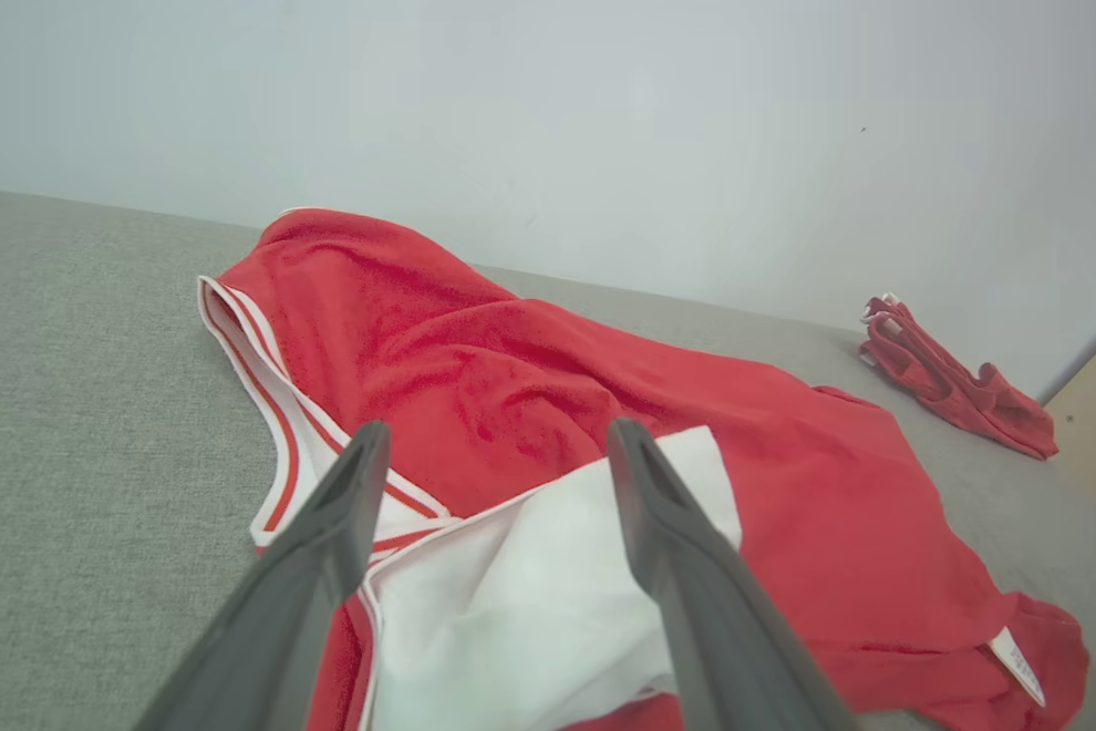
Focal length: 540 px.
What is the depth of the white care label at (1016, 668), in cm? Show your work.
Real size ~ 3.3 cm
Opposite edges: (997, 635), (1037, 703)
Size in the image = sqrt((1037 - 997)**2 + (703 - 635)**2) = 79 px
Distance = focal length * real size / size in the image = 540 * 3.3 / 79 = 22.6 cm
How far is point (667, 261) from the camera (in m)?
0.687
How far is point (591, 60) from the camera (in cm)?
52.4
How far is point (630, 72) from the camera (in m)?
0.539
